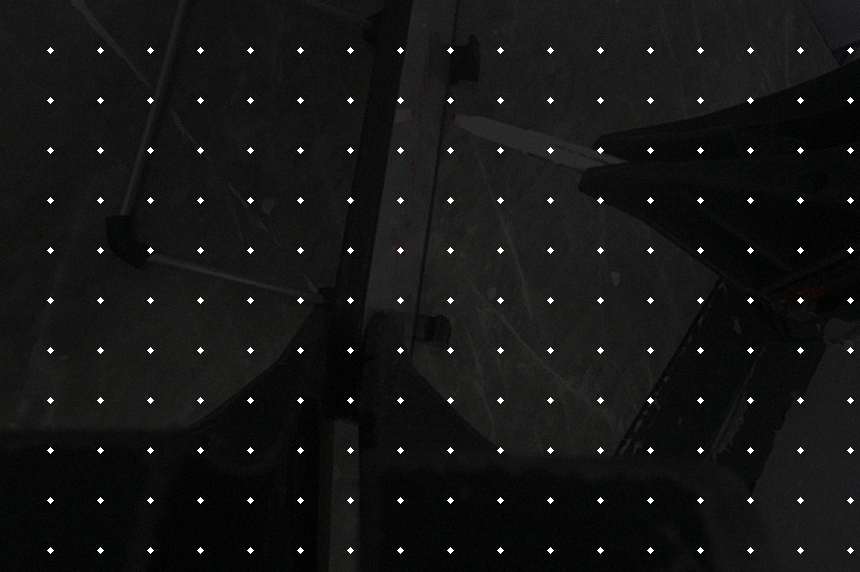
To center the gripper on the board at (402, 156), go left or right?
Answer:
Right.
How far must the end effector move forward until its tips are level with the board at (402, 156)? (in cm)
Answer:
Roughly 3.8 centimetres.
